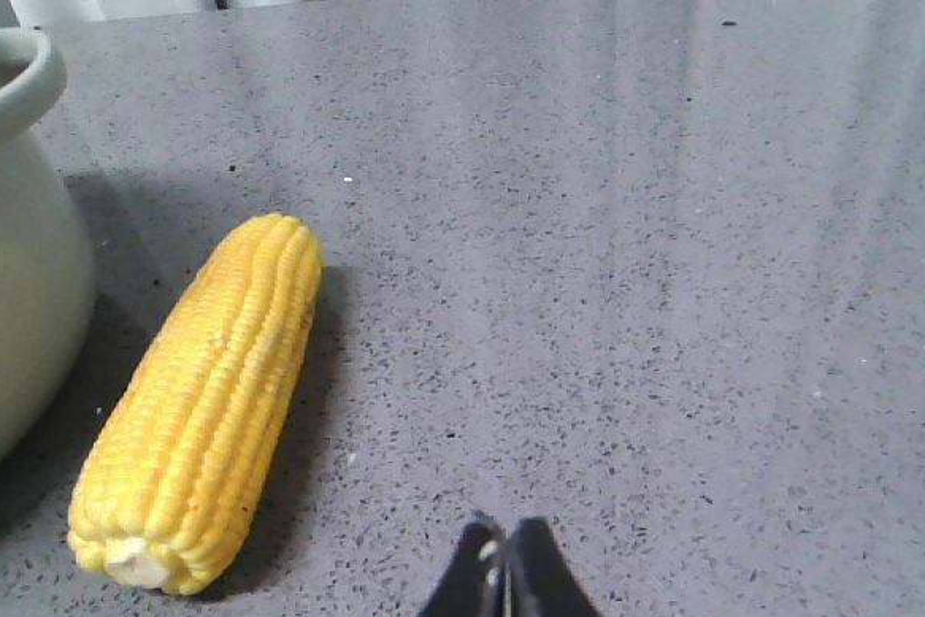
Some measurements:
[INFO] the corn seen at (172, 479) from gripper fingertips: 13.6 cm
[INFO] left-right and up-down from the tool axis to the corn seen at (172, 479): left 9.1 cm, down 3.5 cm
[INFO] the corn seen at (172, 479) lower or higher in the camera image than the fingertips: higher
